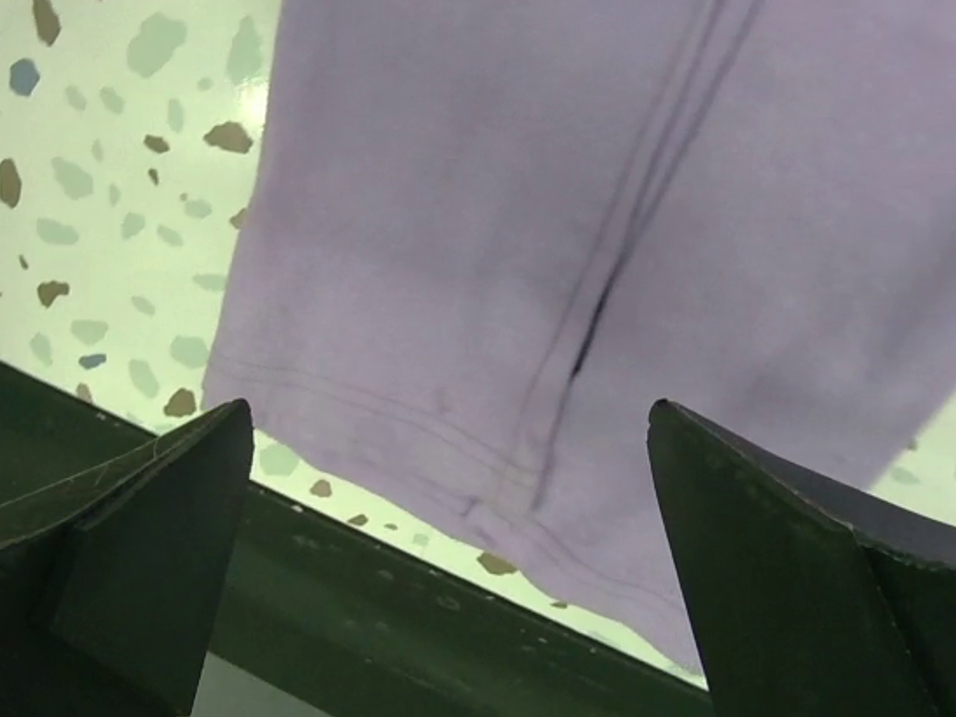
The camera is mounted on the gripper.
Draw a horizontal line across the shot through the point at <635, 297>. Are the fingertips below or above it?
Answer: In the shot, the fingertips are below the point at <635, 297>.
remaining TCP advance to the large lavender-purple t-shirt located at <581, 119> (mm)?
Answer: 101 mm from the fingertips.
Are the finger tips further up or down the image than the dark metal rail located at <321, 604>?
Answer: In the image, the finger tips appear further up.
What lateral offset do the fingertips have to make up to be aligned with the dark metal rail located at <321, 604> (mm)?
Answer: About 60 mm to the left.
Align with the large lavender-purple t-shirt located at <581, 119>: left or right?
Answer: Going by the photo, right.
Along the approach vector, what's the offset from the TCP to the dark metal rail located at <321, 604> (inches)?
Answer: About 0.9 in.
